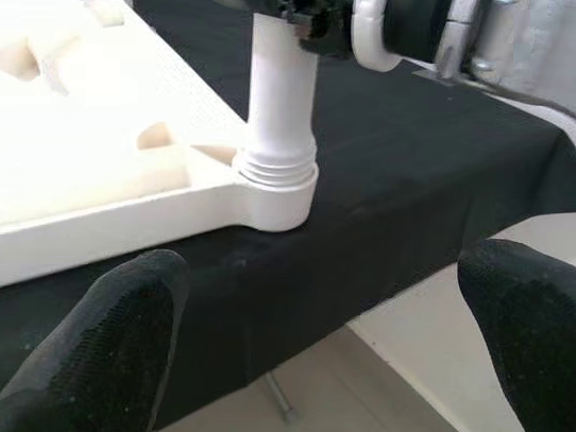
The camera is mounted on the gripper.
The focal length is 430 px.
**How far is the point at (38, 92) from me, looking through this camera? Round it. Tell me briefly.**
About 34 centimetres.

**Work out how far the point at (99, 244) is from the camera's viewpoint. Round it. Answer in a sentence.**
Its depth is about 25 centimetres.

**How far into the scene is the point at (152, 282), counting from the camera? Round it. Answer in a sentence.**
That's 8 centimetres.

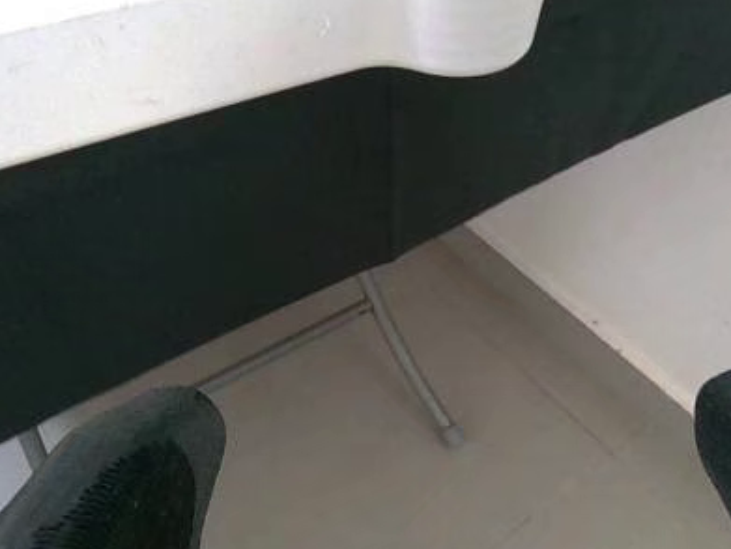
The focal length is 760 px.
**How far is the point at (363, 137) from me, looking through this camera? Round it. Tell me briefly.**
About 26 centimetres.

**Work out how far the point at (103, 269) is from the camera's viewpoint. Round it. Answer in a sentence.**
Its depth is about 23 centimetres.

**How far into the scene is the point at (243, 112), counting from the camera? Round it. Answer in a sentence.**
That's 23 centimetres.

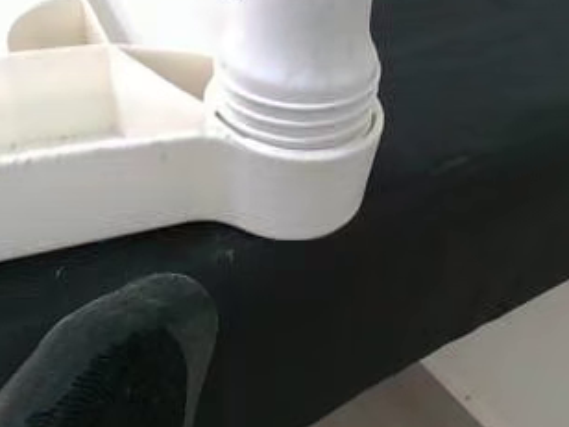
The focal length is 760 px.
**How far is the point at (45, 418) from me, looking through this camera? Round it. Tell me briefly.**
About 7 centimetres.

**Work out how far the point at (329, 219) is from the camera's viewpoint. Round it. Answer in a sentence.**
Its depth is about 28 centimetres.

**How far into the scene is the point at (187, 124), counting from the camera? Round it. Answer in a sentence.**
That's 27 centimetres.

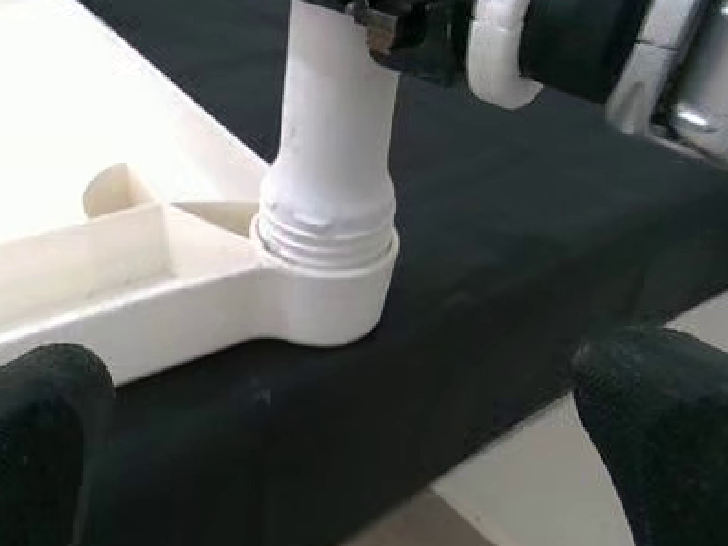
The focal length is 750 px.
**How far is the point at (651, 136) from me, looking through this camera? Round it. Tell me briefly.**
About 18 centimetres.

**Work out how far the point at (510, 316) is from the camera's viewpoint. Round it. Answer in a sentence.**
Its depth is about 34 centimetres.

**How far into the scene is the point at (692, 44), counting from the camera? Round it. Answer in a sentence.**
That's 17 centimetres.

